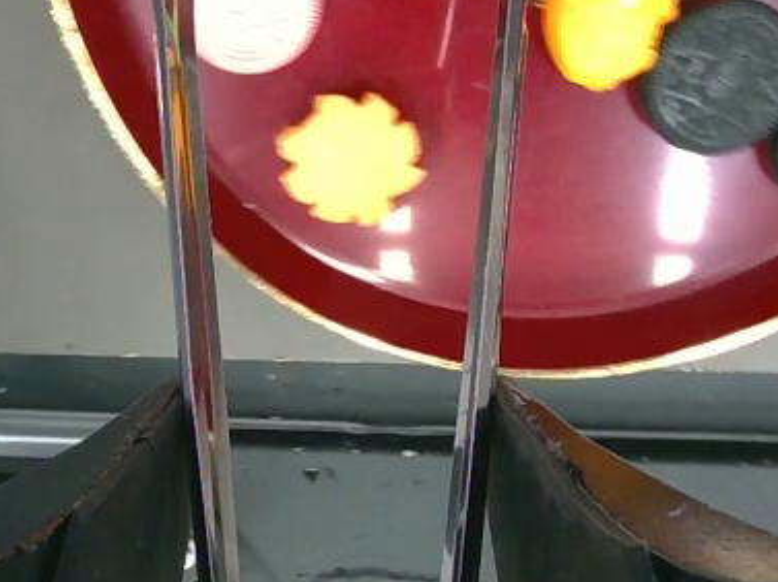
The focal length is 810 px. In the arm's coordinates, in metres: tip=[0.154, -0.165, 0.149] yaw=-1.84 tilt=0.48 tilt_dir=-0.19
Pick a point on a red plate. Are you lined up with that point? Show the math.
Red plate: at (655, 252)
Going straight down, the gripper lands at: (359, 207)
Gap right in the picture ≈ 0.101 m
Gap up in the picture ≈ -0.020 m
Picture right, in the arm's axes = (cos(yaw), sin(yaw)) = (cos(-1.84), sin(-1.84)) = (-0.266, -0.964)
Picture up, in the arm's axes = (-sin(yaw), cos(yaw)) = (0.964, -0.266)
Move = gap right × picture right + gap up × picture up = 0.101 × (-0.266, -0.964) + (-0.020) × (0.964, -0.266) = (-0.046, -0.092) m
New position = tip + move = (0.154, -0.165) + (-0.046, -0.092) = (0.108, -0.257) m
Distance to move = √((-0.046)² + (-0.092)²) = 0.103 m
Lined up (within 0.02 m)? 0.103 ≥ 0.02, so no
